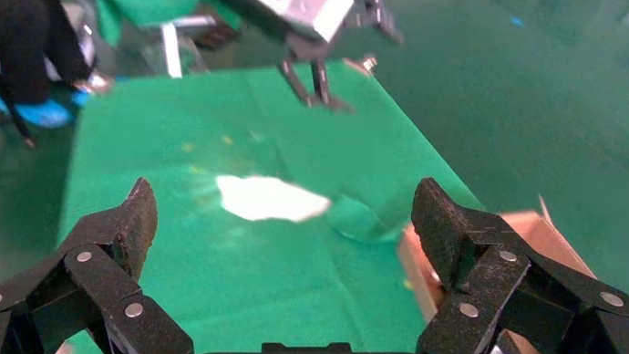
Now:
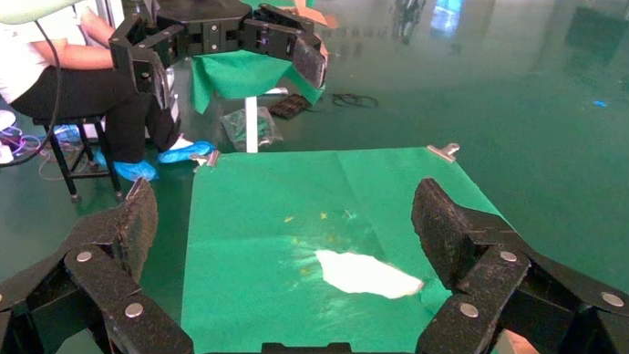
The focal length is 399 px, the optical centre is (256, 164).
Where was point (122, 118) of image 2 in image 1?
[17, 53]
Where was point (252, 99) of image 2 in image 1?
[170, 27]
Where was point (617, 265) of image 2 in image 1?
[525, 172]
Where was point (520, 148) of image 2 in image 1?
[444, 68]
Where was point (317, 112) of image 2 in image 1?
[244, 40]
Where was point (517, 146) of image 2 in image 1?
[442, 66]
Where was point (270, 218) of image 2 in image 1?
[167, 147]
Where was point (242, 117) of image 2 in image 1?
[162, 48]
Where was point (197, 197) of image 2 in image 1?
[83, 130]
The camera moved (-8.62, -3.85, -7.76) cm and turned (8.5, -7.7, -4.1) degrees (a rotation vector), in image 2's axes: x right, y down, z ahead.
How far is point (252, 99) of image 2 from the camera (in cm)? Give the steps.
Same point in image 1: (170, 27)
Lens distortion: small
With the camera's turn undone = (170, 27) rotated by (-8.5, 7.7, 4.1) degrees = (234, 89)
Parallax in x = 234 - 252 = -18 px
Pixels from centre = 234 - 256 = -22 px
Depth = (focal length * move right - pixels from centre * move ahead) / parallax = (399 * (-8.62) - (-22) * (-7.76)) / (-18) = (-3439.38 - 170.72) / (-18) = -3610.1 / (-18) = 200.6 cm
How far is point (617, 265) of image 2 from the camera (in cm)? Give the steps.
Same point in image 1: (525, 172)
Lens distortion: small
With the camera's turn undone = (525, 172) rotated by (-8.5, 7.7, 4.1) degrees = (614, 260)
Parallax in y = 260 - 265 = -5 px, too small to triangulate
Depth by eye ~ 143.5 cm
